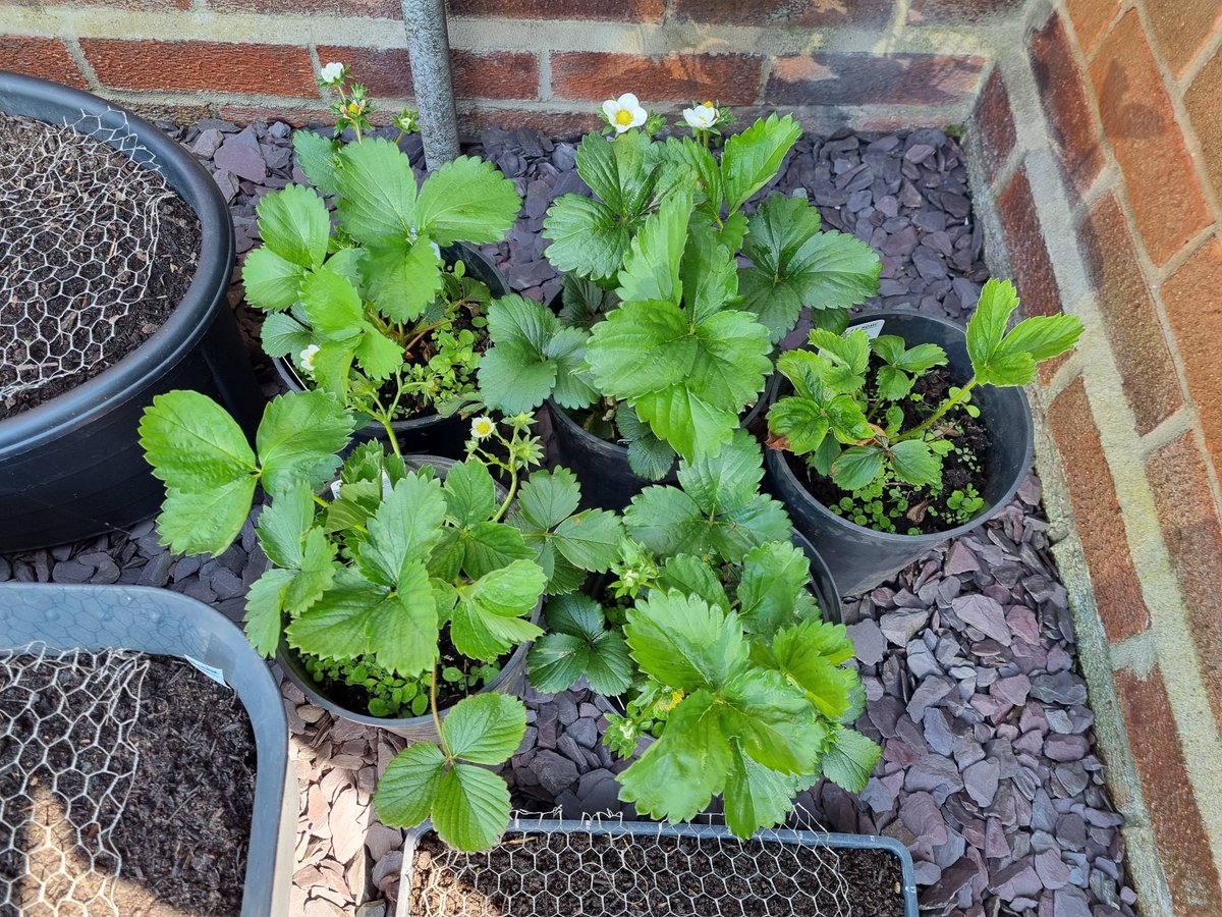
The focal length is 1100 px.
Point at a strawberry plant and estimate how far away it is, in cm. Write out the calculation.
Location: (386, 571)
Opposite edges: (173, 391), (521, 710)
Apparent size = sqrt((521 - 173)**2 + (710 - 391)**2) = 472 px
Real size ~ 32.4 cm
Distance from the camera = focal length * real size / apparent size = 1100 * 32.4 / 472 = 75.5 cm
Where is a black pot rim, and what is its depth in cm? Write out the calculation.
Location: (896, 537)
Opposite edges: (766, 448), (1031, 459)
Apparent size = sqrt((1031 - 766)**2 + (459 - 448)**2) = 265 px
Real size ~ 22.6 cm
Distance from the camera = focal length * real size / apparent size = 1100 * 22.6 / 265 = 93.8 cm
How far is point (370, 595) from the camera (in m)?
0.727
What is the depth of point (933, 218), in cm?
127.7
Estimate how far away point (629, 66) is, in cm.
121.8
